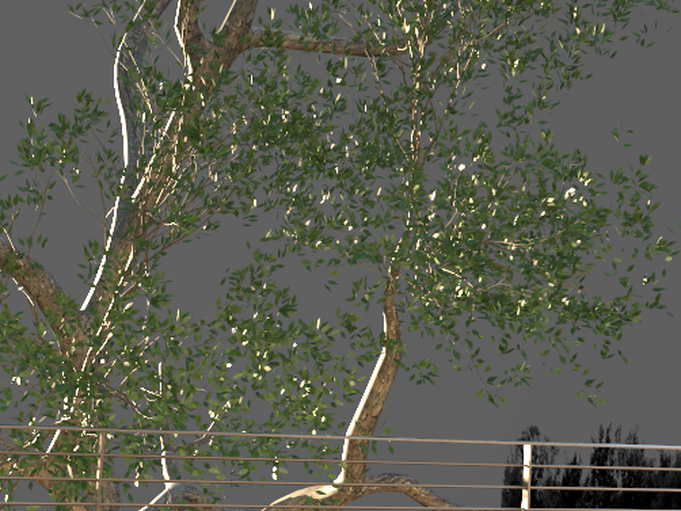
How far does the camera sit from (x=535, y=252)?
737 centimetres

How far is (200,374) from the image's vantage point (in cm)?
690

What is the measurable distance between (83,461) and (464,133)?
3.03 m

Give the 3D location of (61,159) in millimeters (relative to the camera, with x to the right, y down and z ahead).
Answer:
(-1729, -597, 7354)

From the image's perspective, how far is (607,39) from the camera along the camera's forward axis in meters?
9.04

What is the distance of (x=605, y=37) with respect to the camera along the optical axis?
9.19 meters

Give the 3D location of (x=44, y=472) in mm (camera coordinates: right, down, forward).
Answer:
(-2431, 1774, 9790)

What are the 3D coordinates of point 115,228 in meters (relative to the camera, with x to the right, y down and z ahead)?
(-2.34, -0.28, 12.41)

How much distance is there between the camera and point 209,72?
11829 millimetres

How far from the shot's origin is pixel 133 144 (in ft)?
43.1

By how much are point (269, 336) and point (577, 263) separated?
218 cm

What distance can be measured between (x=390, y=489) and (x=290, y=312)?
13.7 ft

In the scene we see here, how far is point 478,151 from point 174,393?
2.33 meters

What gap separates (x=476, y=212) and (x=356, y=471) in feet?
14.3

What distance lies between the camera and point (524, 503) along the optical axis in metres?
4.68

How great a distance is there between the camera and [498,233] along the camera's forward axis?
302 inches

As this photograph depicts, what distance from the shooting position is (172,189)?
790 cm
